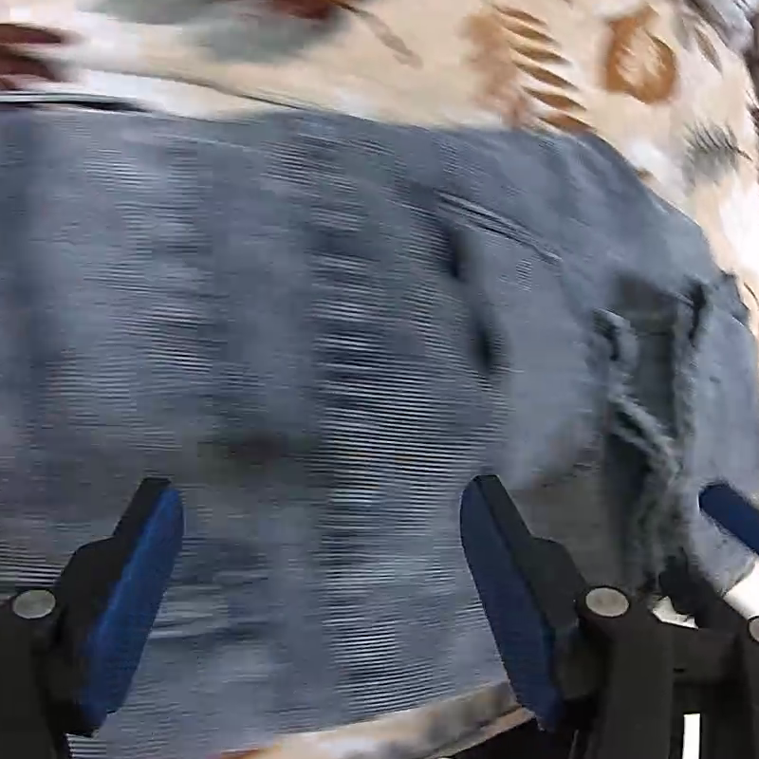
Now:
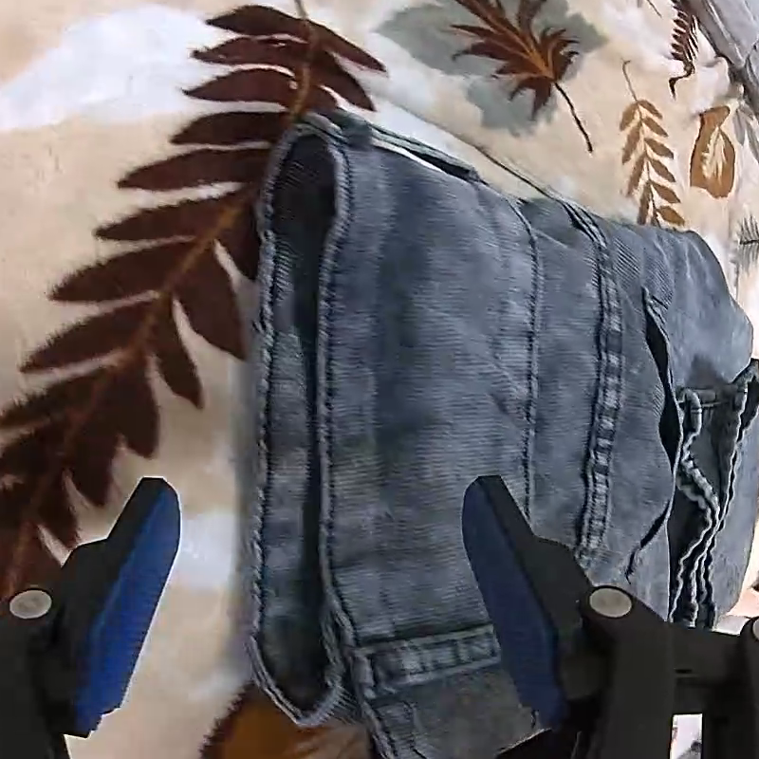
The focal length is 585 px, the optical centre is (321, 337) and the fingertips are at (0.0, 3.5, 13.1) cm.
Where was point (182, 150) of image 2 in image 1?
out of view
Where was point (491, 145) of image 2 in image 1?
[221, 78]
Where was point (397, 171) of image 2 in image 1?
[14, 125]
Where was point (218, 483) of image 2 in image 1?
out of view
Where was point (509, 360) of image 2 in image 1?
[167, 281]
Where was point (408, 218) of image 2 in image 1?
[14, 162]
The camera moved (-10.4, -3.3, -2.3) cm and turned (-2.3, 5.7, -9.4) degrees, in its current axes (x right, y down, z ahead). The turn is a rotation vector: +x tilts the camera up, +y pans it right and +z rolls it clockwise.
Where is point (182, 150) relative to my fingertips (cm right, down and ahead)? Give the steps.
Same point in image 1: out of view, so can't triangulate
Estimated depth ≈ 14.1 cm
Right of the camera ≈ -3.5 cm
Down from the camera ≈ -4.8 cm
From the fingertips = (right, down, depth) - fingertips = (-3.5, -4.8, 14.1) - (0.0, 3.5, 13.1) = (-3.5, -8.3, 1.0) cm
Would the fingertips close on that exact spot? no
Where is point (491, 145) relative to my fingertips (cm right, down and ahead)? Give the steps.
Same point in image 1: (221, 78)
Lens distortion: large, but it has little effect on this depth
With the camera's turn undone = (221, 78) rotated by (2.3, -5.7, 9.4) degrees = (205, 26)
Disparity in x = 205 - 491 = -286 px
Pixels from centre = 205 - 321 = -116 px
Depth = (focal length · move right - pixels from centre · move ahead) / disparity = (585 · (-10.4) - (-116) · (-2.3)) / (-286) = (-6084 - 266.8) / (-286) = -6350.8 / (-286) = 22.2 cm
Right of the camera ≈ 6.9 cm
Down from the camera ≈ -7.8 cm
From the fingertips = (right, down, depth) - fingertips = (6.9, -7.8, 22.2) - (0.0, 3.5, 13.1) = (6.9, -11.3, 9.1) cm
Would the fingertips close on that exact spot? no
